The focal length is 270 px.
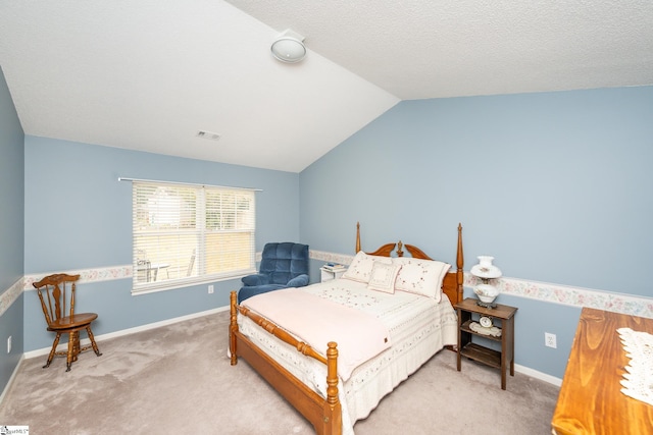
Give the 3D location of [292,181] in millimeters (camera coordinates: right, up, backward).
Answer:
(-659, 688, -5164)

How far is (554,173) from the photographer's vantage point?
2.46 metres

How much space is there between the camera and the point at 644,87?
2109 millimetres

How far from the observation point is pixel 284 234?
16.6 ft

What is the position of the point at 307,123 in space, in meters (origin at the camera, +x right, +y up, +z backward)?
(-0.26, 1.28, -3.65)

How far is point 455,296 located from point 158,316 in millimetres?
3833

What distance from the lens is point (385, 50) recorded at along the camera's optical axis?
214cm

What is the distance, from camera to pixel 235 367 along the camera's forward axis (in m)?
2.67

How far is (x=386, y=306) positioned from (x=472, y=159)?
1.87 meters

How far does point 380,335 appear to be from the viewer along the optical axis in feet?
6.79

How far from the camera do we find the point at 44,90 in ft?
7.78

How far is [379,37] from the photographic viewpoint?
77.2 inches

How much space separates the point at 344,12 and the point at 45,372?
4.08 meters

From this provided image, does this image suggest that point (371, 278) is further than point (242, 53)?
Yes

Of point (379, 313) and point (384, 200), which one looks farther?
point (384, 200)

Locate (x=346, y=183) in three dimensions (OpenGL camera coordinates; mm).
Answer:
(321, 543, -4320)

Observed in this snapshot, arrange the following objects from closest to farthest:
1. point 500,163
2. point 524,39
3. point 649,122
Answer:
1. point 524,39
2. point 649,122
3. point 500,163

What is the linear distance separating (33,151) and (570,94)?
17.6 feet

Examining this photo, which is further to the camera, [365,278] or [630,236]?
[365,278]

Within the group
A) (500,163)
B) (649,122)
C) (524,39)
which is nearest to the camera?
(524,39)

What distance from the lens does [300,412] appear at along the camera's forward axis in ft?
6.23

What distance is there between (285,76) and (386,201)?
2.04m

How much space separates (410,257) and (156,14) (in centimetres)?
341
